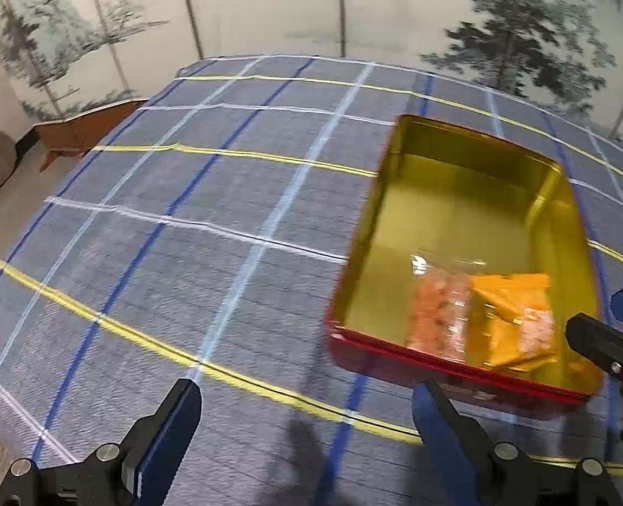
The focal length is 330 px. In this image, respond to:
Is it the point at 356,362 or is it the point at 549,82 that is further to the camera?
the point at 549,82

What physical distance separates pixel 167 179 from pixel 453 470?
13.87 inches

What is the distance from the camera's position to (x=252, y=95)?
0.445 metres

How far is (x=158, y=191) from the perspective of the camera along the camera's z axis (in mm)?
318

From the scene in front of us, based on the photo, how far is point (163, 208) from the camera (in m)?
0.299

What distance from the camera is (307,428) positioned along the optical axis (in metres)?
0.174

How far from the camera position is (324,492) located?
0.150 meters

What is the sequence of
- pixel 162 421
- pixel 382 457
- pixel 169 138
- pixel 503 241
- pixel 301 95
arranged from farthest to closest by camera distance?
1. pixel 301 95
2. pixel 169 138
3. pixel 503 241
4. pixel 382 457
5. pixel 162 421

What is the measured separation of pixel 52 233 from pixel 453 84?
613 millimetres

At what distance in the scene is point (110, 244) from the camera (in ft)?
0.909

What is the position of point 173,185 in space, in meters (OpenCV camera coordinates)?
(-0.142, -0.074, 0.321)

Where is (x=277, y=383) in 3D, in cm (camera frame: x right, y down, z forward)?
(-2.1, 8.0, 19.2)

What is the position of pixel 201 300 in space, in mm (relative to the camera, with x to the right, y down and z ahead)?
(-81, 34, 233)

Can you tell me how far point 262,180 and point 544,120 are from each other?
0.458 metres

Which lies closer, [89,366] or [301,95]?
[89,366]

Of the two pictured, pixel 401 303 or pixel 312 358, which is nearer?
pixel 312 358

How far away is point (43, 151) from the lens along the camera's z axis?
5.992 feet

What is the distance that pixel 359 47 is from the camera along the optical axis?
2.998 ft

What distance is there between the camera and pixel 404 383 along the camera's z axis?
182mm

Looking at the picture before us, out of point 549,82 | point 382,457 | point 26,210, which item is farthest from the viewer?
point 26,210

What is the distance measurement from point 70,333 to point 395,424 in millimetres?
258

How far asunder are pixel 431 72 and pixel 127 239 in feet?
1.757
